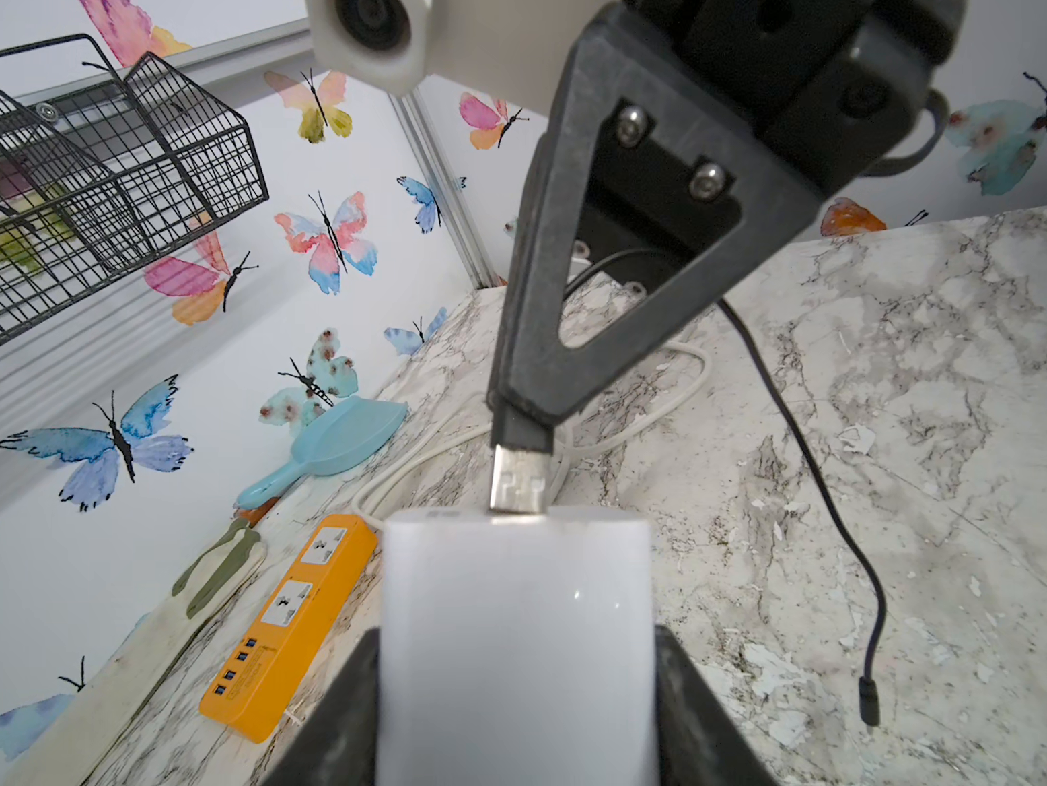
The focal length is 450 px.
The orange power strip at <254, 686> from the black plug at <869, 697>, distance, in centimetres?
36.3
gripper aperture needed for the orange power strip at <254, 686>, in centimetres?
5.2
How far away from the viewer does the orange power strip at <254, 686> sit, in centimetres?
31.1
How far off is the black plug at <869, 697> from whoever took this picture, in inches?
8.4
